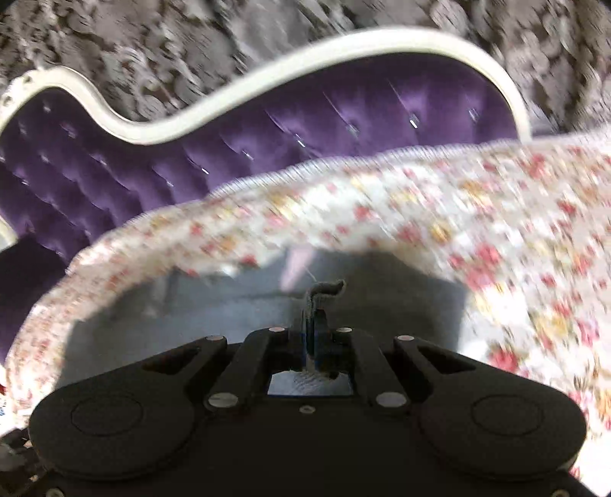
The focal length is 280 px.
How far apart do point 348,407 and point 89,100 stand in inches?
28.15

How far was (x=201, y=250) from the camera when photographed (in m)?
0.351

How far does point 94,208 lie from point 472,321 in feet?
2.362

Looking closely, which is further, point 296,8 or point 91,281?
point 91,281

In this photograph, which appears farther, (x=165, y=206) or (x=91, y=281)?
(x=165, y=206)

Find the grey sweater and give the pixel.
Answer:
(325, 290)

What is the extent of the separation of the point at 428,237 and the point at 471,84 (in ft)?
0.908

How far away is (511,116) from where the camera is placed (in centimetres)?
33.2

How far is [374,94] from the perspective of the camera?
35.4 cm

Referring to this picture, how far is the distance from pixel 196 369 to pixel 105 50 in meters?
0.621

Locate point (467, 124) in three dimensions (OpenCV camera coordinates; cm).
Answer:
(23.9, -18.9, 34.9)

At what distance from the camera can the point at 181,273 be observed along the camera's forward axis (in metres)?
0.317

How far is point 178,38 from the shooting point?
381 millimetres

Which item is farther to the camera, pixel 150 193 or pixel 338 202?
pixel 150 193

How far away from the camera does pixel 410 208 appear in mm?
290

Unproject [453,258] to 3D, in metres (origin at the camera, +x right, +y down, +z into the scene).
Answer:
(0.123, 0.007, 0.221)

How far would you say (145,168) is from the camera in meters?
0.491

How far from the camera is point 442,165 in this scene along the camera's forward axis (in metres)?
0.323
